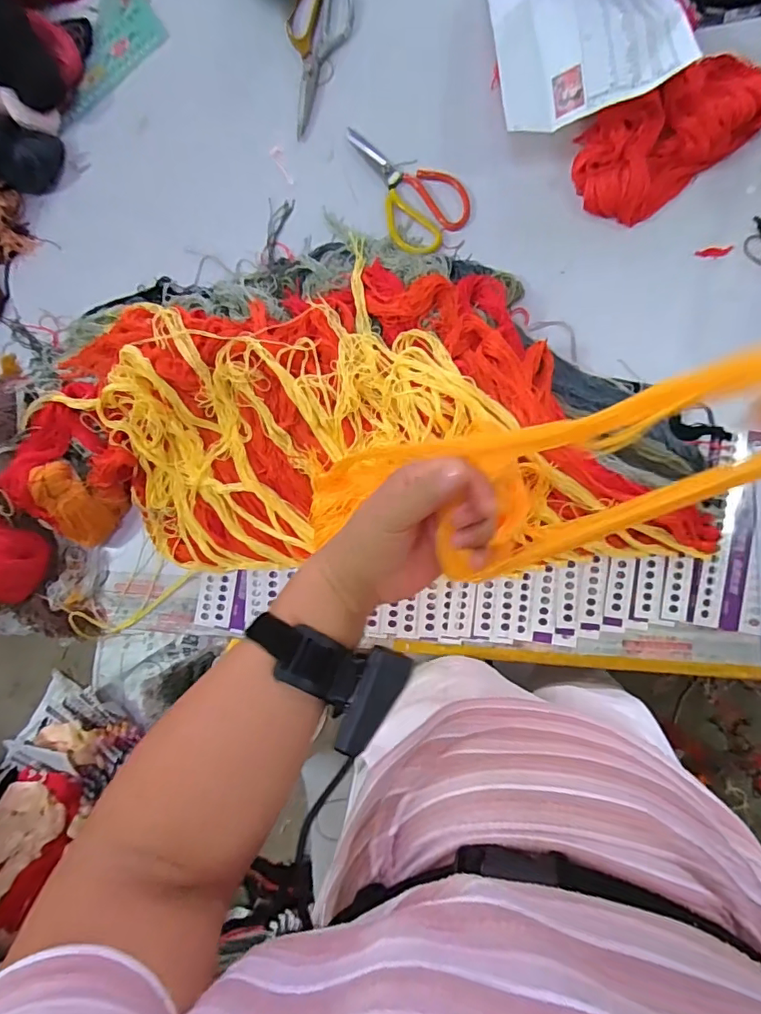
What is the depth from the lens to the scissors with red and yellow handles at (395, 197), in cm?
67.9
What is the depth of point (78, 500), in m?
0.668
